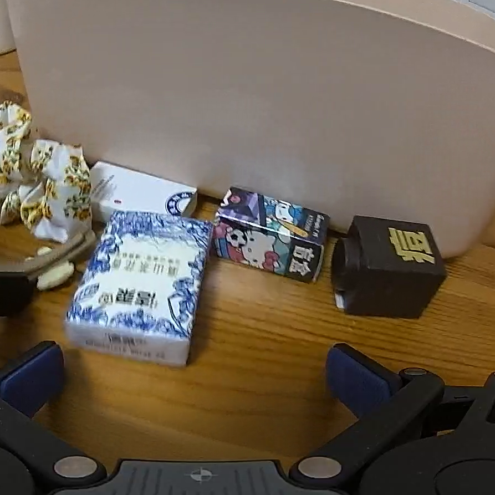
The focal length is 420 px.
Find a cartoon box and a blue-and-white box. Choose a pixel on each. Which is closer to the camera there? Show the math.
Cartoon box: at (270, 230), depth: about 17.8 cm
Blue-and-white box: at (142, 282), depth: about 15.6 cm
Compare the depths: 15.6 < 17.8
Answer: blue-and-white box
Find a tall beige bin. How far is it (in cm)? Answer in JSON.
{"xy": [258, 95], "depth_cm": 16.1}
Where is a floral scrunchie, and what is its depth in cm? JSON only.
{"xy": [25, 178], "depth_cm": 18.8}
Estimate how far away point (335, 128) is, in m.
0.159
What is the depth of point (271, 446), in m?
0.134
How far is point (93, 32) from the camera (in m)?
0.166
